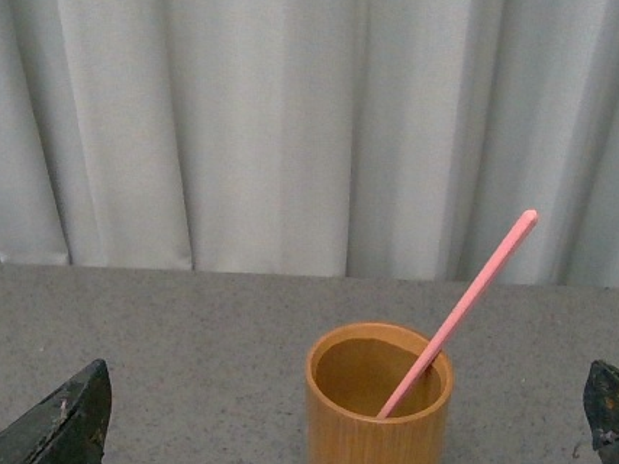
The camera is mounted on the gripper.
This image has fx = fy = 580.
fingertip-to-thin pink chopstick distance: 226 millimetres
